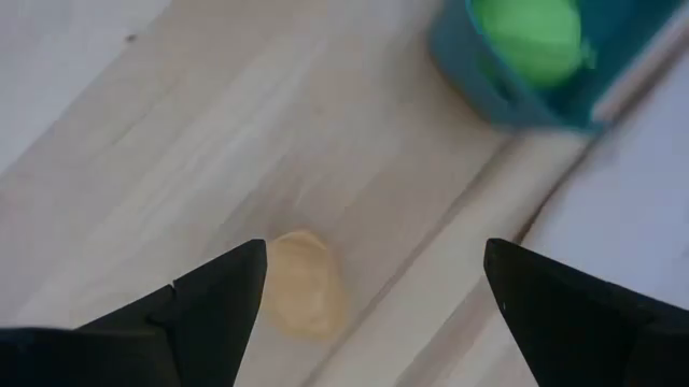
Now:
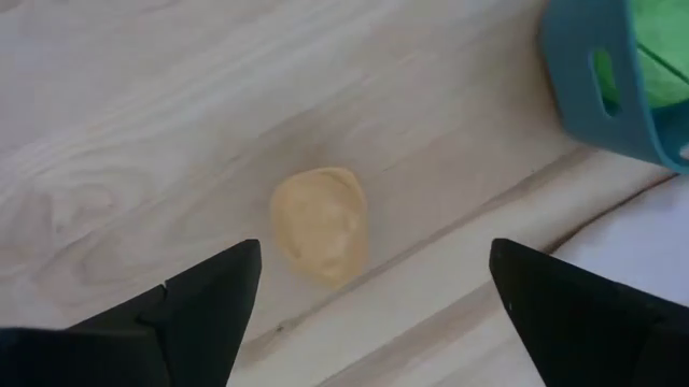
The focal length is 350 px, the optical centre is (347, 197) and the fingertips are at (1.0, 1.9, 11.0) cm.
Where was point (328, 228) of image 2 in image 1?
[304, 288]
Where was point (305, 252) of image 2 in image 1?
[289, 316]
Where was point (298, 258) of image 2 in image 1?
[285, 323]
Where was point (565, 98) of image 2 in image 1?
[471, 100]
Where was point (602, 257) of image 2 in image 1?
[569, 234]
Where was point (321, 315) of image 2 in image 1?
[332, 367]
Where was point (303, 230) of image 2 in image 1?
[279, 298]
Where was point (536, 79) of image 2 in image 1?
[445, 87]
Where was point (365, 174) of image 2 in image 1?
[325, 226]
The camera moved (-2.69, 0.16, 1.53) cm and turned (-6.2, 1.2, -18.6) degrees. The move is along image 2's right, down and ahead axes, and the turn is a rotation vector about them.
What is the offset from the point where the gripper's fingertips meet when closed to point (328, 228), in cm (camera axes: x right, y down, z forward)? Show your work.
In image 1: (304, 288)
Lens distortion: small
With the camera's turn undone = (304, 288) rotated by (6.2, -1.2, 18.6) degrees = (277, 230)
Disparity in x = 277 - 328 = -51 px
Pixels from centre = 277 - 347 = -70 px
Depth = (focal length * move right - pixels from centre * move ahead) / disparity = (350 * (-2.69) - (-70) * 1.53) / (-51) = (-941.5 - (-107.1)) / (-51) = -834.4 / (-51) = 16.4 cm
Right of the camera = (x - centre x) * depth / focal length = (328 - 347) * 16.4 / 350 = -0.9 cm
Down from the camera = (y - centre y) * depth / focal length = (228 - 197) * 16.4 / 350 = 1.5 cm
Offset = (right, down, depth) - fingertips = (-0.9, 1.5, 16.4) - (1.0, 1.9, 11.0) = (-1.9, -0.4, 5.4) cm
Between the fingers? no
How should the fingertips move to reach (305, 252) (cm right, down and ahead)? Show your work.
In image 1: (289, 316)
Lens distortion: small
With the camera's turn undone = (289, 316) rotated by (6.2, -1.2, 18.6) degrees = (255, 251)
Disparity in x = 255 - 305 = -50 px
Pixels from centre = 255 - 347 = -92 px
Depth = (focal length * move right - pixels from centre * move ahead) / disparity = (350 * (-2.69) - (-92) * 1.53) / (-50) = (-941.5 - (-140.76)) / (-50) = -800.74 / (-50) = 16.0 cm
Right of the camera = (x - centre x) * depth / focal length = (305 - 347) * 16.0 / 350 = -1.9 cm
Down from the camera = (y - centre y) * depth / focal length = (252 - 197) * 16.0 / 350 = 2.5 cm
Offset = (right, down, depth) - fingertips = (-1.9, 2.5, 16.0) - (1.0, 1.9, 11.0) = (-2.9, 0.6, 5.0) cm
Between the fingers? no
